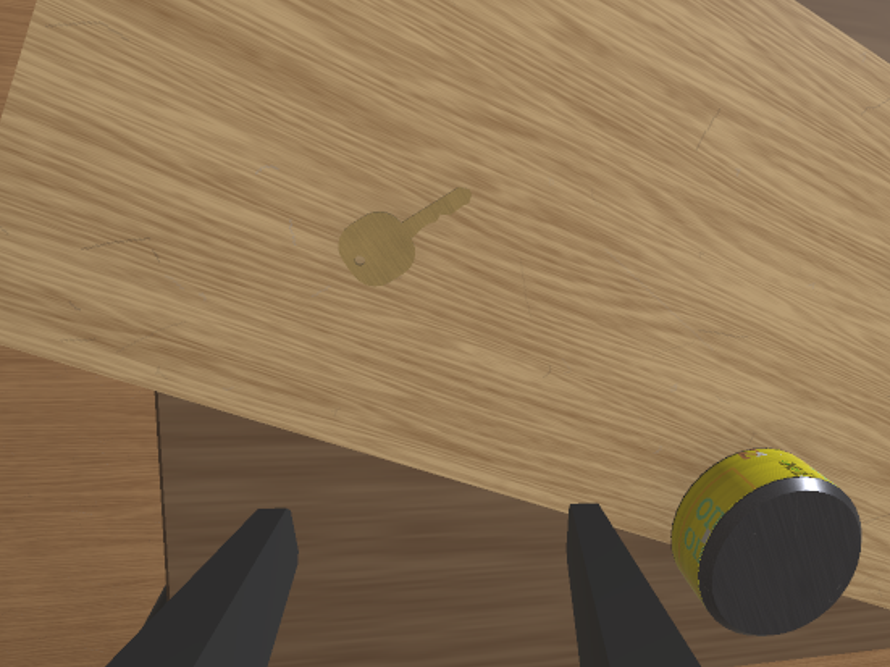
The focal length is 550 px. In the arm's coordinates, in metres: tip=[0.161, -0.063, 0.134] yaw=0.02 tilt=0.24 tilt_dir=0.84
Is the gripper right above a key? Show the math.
Key: at (391, 239)
Spot straight below the gripper: (409, 312)
Offset right in the image ≈ -0.006 m
Offset up in the image ≈ 0.031 m
Image right, in the arm's axes = (cos(yaw), sin(yaw)) = (cos(0.02), sin(0.02)) = (1.000, 0.020)
Image up, in the arm's axes = (-sin(yaw), cos(yaw)) = (-0.020, 1.000)
Move = offset right * image right + offset up * image up = -0.006 * (1.000, 0.020) + 0.031 * (-0.020, 1.000) = (-0.007, 0.031) m
Goal = tip + move = (0.161, -0.063) + (-0.007, 0.031) = (0.154, -0.032) m
Distance to move = sqrt((-0.007)^2 + 0.031^2) = 0.032 m
Lined up (within 0.02 m)? 0.032 >= 0.02, so no
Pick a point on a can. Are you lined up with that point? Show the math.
Can: at (766, 541)
Spot straight below the gripper: (409, 312)
Offset right in the image ≈ 0.153 m
Offset up in the image ≈ -0.106 m
Image right, in the arm's axes = (cos(yaw), sin(yaw)) = (cos(0.02), sin(0.02)) = (1.000, 0.020)
Image up, in the arm's axes = (-sin(yaw), cos(yaw)) = (-0.020, 1.000)
Move = offset right * image right + offset up * image up = 0.153 * (1.000, 0.020) + (-0.106) * (-0.020, 1.000) = (0.155, -0.103) m
Goal = tip + move = (0.161, -0.063) + (0.155, -0.103) = (0.316, -0.166) m
Distance to move = sqrt(0.155^2 + (-0.103)^2) = 0.186 m
Lined up (within 0.02 m)? 0.186 >= 0.02, so no
